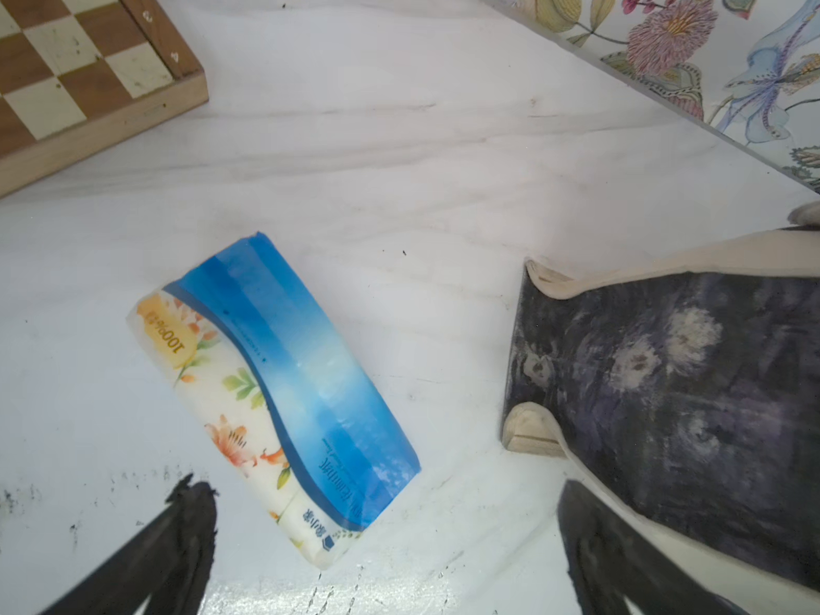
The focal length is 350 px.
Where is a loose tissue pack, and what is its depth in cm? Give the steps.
Location: (272, 390)
Endpoints: (190, 270), (373, 521)
Size in the image = sqrt((373 - 190)^2 + (521 - 270)^2) = 311 px
Actual size: about 13.1 cm
Depth = focal length * actual size / size in the image = 350 * 13.1 / 311 = 14.7 cm
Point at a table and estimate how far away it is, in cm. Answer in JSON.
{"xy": [434, 162], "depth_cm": 30.3}
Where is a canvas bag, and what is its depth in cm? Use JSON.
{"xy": [705, 378], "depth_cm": 18.6}
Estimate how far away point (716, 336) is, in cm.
18.9
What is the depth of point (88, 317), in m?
0.204
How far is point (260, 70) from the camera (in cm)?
25.8
